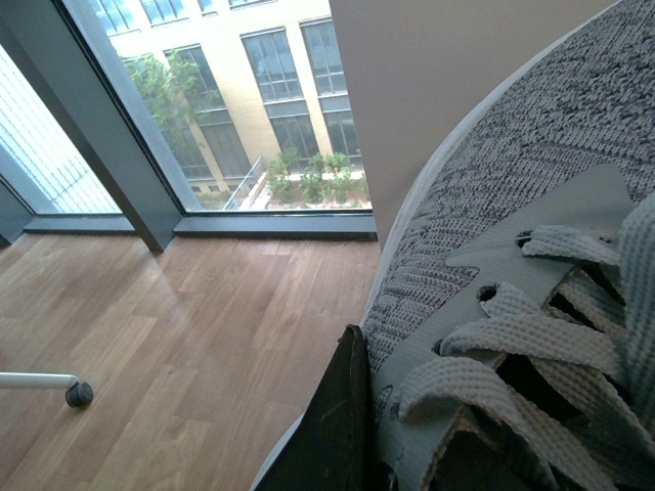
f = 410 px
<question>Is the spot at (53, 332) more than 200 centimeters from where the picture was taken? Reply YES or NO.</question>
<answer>NO</answer>
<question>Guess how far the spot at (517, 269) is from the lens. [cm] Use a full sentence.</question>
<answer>The distance between the lens and the spot at (517, 269) is 7.6 centimeters.</answer>
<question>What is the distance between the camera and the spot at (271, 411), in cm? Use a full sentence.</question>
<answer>The distance between the lens and the spot at (271, 411) is 84.7 centimeters.</answer>
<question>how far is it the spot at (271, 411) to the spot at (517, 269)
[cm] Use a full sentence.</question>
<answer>The distance separating the spot at (271, 411) and the spot at (517, 269) is roughly 85.1 centimeters.</answer>
